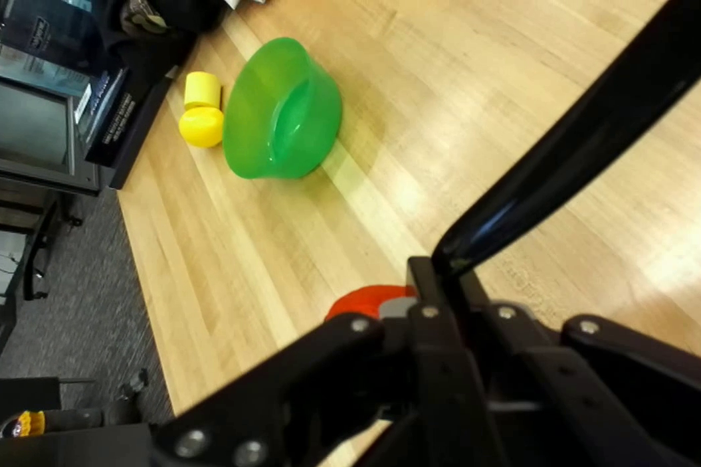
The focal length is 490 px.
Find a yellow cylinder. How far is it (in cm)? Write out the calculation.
Position in the image: (201, 82)
Endpoints: (185, 90), (220, 90)
Span in the image = 220 - 185 = 35 px
True span ≈ 3.7 cm
Distance = focal length × true span / span in the image = 490 × 3.7 / 35 = 51.8 cm
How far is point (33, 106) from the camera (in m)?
3.679
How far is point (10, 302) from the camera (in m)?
4.562
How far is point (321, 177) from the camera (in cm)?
41.1
